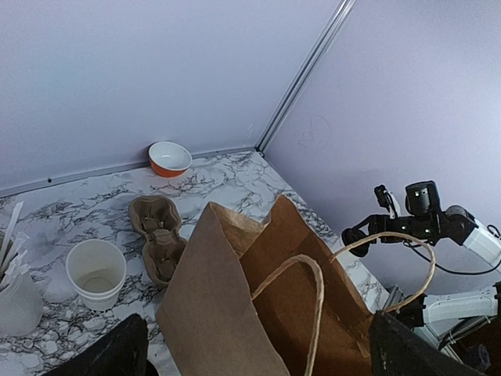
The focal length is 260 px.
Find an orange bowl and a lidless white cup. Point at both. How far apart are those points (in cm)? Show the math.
Orange bowl: pixel (171, 160), depth ≈ 69.6 cm
Lidless white cup: pixel (96, 264), depth ≈ 35.9 cm
Gap across the image ≈ 20.4 cm
Depth gap = 69.6 − 35.9 = 33.7 cm
Total distance = √(gap across the image² + depth gap²) = √(20.4² + 33.7²) = 39.4 cm
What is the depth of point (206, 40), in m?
0.540
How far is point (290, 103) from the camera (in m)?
0.915
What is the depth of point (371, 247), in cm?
82.9
